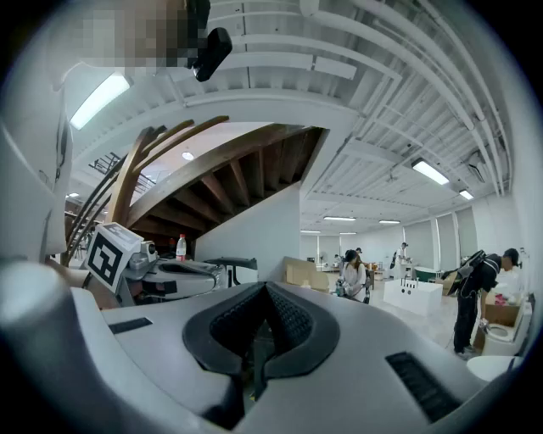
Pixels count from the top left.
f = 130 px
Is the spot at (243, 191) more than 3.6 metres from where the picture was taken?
no
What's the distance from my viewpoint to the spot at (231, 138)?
~0.95 metres
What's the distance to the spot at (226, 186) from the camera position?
~1.42 metres
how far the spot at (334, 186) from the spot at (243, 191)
~1.99 metres
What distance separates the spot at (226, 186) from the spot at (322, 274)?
~1.61 metres
